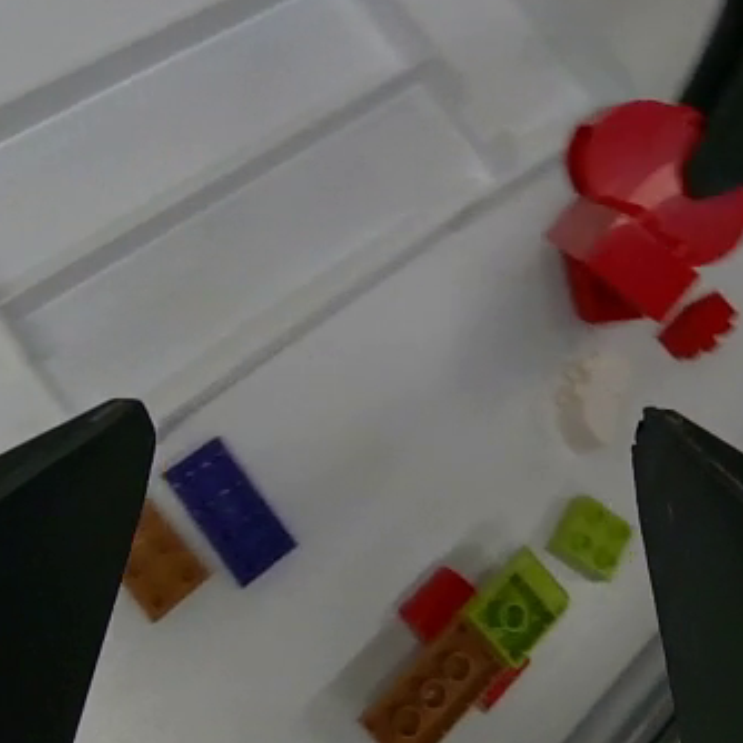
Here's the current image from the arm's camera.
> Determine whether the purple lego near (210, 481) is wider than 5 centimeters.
No
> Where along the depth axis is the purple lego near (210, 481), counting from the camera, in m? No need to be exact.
Its depth is about 0.40 meters.
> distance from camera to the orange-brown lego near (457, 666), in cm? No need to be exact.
Roughly 39 centimeters.
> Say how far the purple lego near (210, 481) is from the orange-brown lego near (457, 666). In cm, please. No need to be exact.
About 14 centimeters, straight-line.
